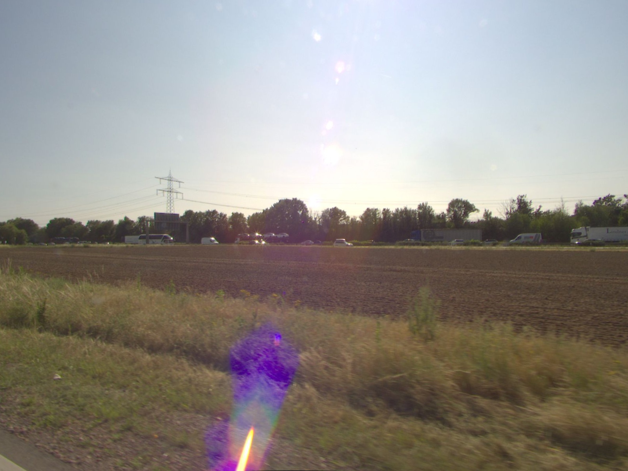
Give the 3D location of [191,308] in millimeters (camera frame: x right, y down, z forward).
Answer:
(-2418, 1389, 7461)

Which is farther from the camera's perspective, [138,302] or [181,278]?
[181,278]

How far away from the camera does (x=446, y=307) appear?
34.9 ft

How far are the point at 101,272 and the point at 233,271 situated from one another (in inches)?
269

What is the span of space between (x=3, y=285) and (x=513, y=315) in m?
12.1

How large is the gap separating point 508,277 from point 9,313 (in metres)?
21.2

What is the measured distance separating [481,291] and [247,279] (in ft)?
30.5

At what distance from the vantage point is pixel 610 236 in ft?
266

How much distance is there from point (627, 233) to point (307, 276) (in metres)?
87.4

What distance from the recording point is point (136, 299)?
26.0ft

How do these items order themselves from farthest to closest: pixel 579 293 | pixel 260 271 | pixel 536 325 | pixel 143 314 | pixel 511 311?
1. pixel 260 271
2. pixel 579 293
3. pixel 511 311
4. pixel 536 325
5. pixel 143 314

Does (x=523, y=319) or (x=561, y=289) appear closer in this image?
(x=523, y=319)

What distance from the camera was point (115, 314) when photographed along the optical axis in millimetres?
6922

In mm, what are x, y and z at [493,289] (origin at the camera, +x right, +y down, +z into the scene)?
(6748, 1955, 14960)

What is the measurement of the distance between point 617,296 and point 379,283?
26.0 ft

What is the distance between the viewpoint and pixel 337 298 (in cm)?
1192

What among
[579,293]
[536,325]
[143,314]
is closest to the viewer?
[143,314]

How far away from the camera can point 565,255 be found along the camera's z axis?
161 ft

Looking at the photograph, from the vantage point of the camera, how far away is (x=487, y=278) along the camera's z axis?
794 inches

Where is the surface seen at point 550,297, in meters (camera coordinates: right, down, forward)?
(7.61, 1.94, 12.86)

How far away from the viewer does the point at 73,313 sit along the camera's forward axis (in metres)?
6.89

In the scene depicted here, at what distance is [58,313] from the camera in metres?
7.21

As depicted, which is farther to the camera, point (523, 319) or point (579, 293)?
point (579, 293)
